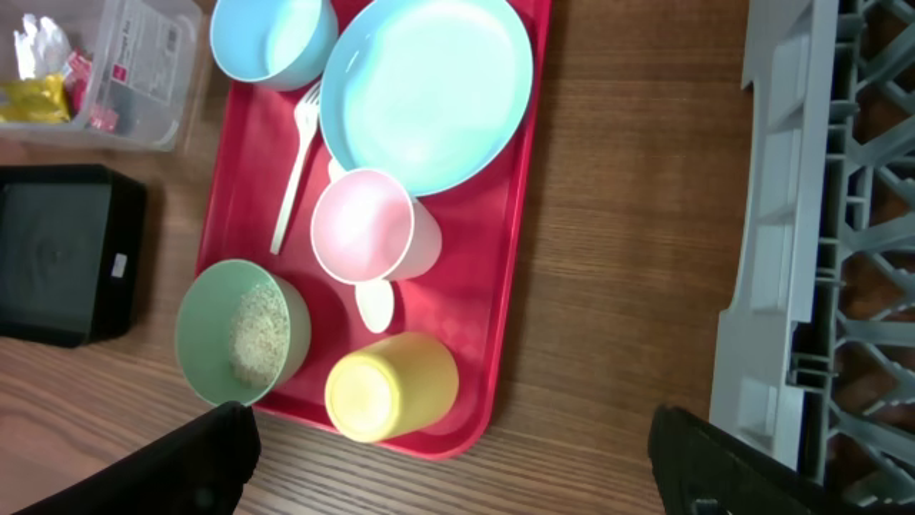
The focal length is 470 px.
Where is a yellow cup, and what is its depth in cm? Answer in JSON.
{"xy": [392, 381], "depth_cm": 28.4}
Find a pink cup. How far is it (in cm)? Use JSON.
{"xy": [376, 233], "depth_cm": 36.1}
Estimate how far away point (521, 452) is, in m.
0.338
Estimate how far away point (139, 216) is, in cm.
48.0
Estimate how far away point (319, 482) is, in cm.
38.8
